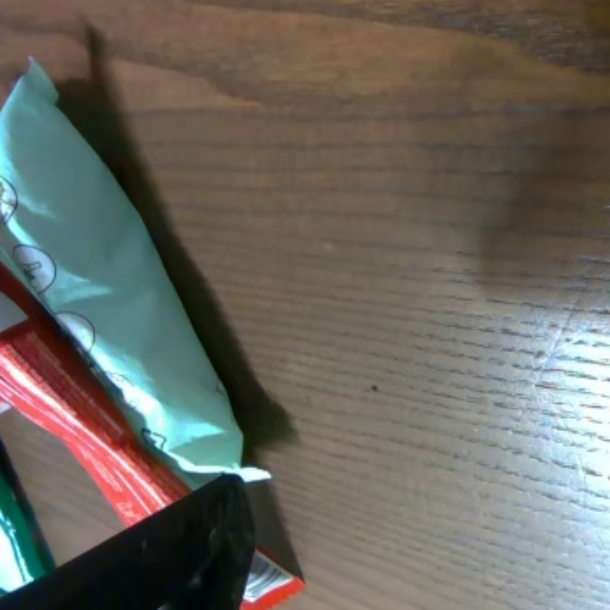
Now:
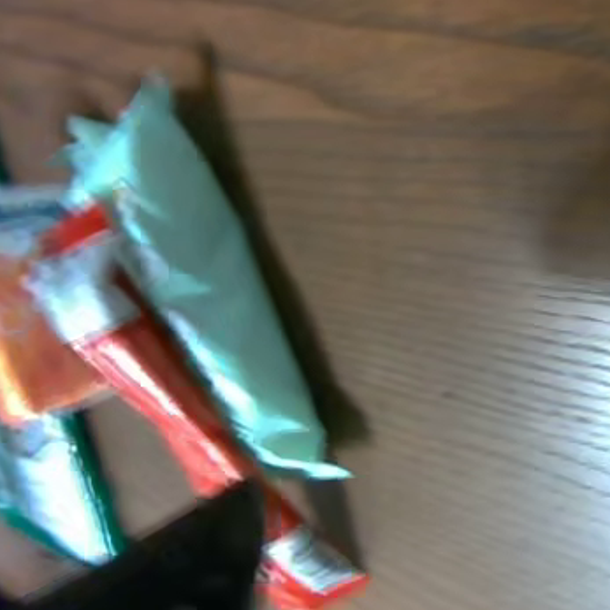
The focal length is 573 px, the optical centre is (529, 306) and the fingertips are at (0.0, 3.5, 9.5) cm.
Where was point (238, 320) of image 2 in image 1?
[142, 323]
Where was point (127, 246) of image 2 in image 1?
[14, 249]
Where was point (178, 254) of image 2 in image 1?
[71, 254]
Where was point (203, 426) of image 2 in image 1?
[109, 436]
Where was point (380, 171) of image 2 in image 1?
[282, 159]
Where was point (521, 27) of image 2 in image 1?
[414, 4]
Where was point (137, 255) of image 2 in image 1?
[26, 258]
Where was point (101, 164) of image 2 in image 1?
out of view
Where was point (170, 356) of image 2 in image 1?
[67, 365]
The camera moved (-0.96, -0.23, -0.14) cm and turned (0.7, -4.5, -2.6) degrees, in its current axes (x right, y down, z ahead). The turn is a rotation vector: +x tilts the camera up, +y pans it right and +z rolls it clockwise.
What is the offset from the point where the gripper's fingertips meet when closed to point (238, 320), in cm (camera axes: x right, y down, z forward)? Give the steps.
Match in image 1: (142, 323)
Lens distortion: small
Corrected for the turn = (142, 323) rotated by (-0.7, 4.5, 2.6) degrees = (204, 313)
Disparity in x = 204 - 238 = -34 px
Pixels from centre = 204 - 529 = -325 px
Depth = (focal length * move right - pixels from centre * move ahead) / disparity = (573 * (-0.96) - (-325) * (-0.14)) / (-34) = (-550.08 - 45.5) / (-34) = -595.58 / (-34) = 17.5 cm
Right of the camera = (x - centre x) * depth / focal length = (238 - 529) * 17.5 / 573 = -8.9 cm
Down from the camera = (y - centre y) * depth / focal length = (320 - 306) * 17.5 / 573 = 0.4 cm
From the fingertips = (right, down, depth) - fingertips = (-8.9, 0.4, 17.5) - (0.0, 3.5, 9.5) = (-8.9, -3.1, 8.0) cm
Between the fingers? no
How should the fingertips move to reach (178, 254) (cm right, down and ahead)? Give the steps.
Match in image 1: (71, 254)
Lens distortion: small, but the point shifts too little to triangulate reliably
Depth ≈ 15.9 cm
Right of the camera = (x - centre x) * depth / focal length = (178 - 529) * 15.9 / 573 = -9.7 cm
Down from the camera = (y - centre y) * depth / focal length = (254 - 306) * 15.9 / 573 = -1.4 cm
From the fingertips = (right, down, depth) - fingertips = (-9.7, -1.4, 15.9) - (0.0, 3.5, 9.5) = (-9.7, -4.9, 6.4) cm
Between the fingers? no
